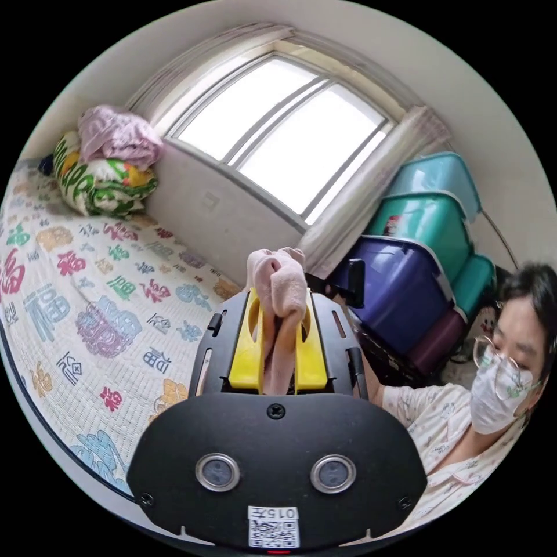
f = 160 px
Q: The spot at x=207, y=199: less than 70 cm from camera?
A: no
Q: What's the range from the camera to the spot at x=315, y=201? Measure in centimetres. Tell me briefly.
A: Seen from the camera, the spot at x=315, y=201 lies at a depth of 131.8 cm.
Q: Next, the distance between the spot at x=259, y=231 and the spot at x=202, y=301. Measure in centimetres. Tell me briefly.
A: The Euclidean distance from the spot at x=259, y=231 to the spot at x=202, y=301 measures 62.9 cm.
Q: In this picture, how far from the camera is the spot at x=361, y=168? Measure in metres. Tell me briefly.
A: The distance between the lens and the spot at x=361, y=168 is 0.996 m.
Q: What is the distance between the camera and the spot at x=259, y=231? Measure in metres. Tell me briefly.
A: In camera coordinates, the spot at x=259, y=231 has a depth of 1.124 m.
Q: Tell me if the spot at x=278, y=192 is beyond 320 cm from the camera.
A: no
